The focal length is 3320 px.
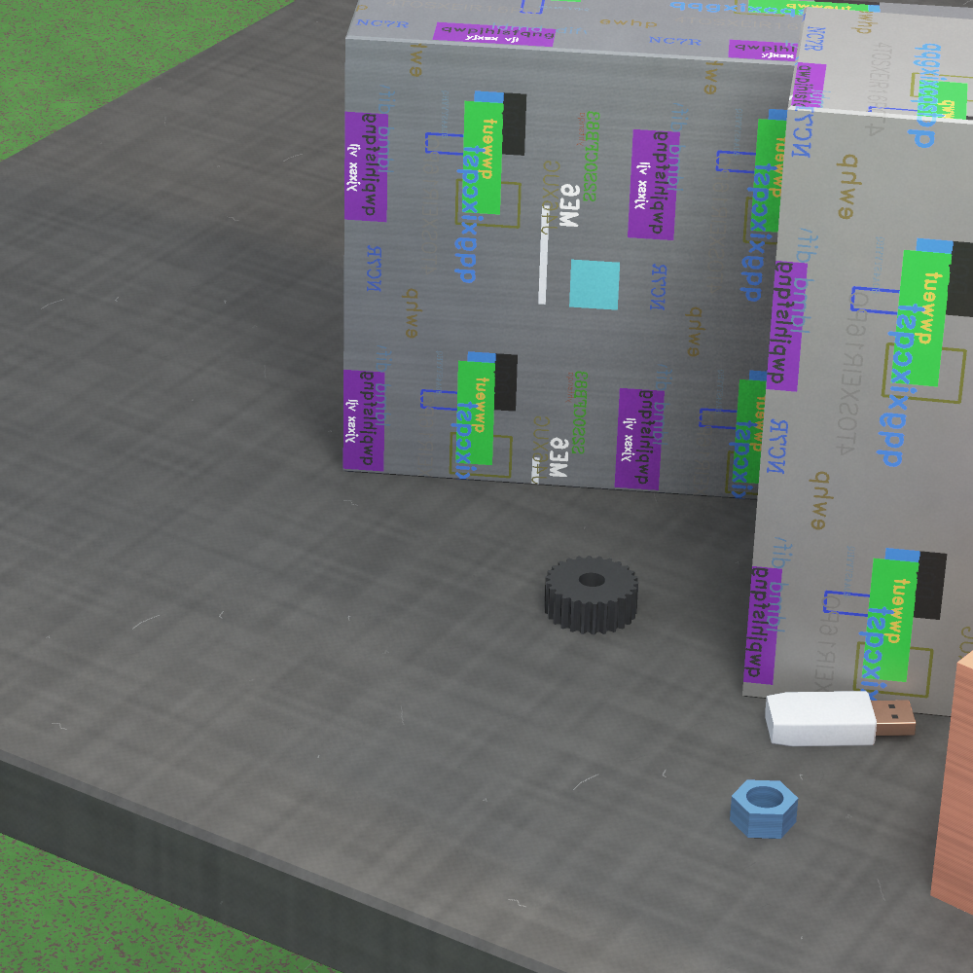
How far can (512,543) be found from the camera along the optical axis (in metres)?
1.05

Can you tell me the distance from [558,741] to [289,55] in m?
0.52

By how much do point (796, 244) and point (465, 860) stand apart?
0.19 meters

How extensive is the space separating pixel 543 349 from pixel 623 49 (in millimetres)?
105

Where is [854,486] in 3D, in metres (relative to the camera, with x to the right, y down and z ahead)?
(0.104, 0.000, 0.938)

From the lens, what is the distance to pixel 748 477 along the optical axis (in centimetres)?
107.4

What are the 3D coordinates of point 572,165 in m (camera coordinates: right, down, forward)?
(0.027, -0.099, 1.026)

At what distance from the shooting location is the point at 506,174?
1029 millimetres

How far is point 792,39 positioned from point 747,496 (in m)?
0.15

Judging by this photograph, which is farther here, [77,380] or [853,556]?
[77,380]

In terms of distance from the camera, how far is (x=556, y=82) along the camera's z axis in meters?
1.01

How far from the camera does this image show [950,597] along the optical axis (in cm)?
95.1

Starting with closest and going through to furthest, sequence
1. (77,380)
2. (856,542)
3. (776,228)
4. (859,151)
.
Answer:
(859,151), (856,542), (776,228), (77,380)

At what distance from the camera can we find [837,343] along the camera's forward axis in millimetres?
916

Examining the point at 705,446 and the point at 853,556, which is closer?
the point at 853,556

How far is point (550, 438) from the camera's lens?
3.524ft

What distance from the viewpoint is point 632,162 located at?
1023mm
